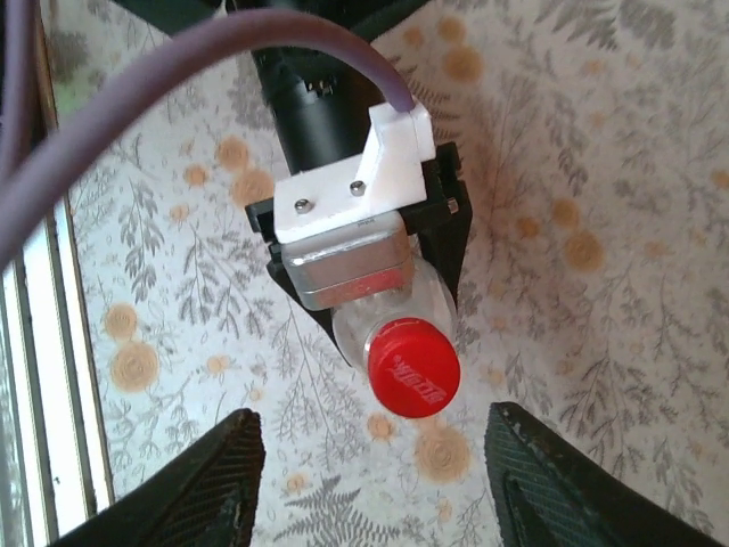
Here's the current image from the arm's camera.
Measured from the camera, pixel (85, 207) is 391mm away.
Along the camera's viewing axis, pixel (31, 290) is 372mm out.
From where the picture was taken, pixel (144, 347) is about 371mm away.
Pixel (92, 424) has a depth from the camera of 355mm.
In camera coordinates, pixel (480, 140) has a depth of 421mm.
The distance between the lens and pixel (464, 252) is 216mm.
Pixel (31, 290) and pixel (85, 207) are 82mm apart.
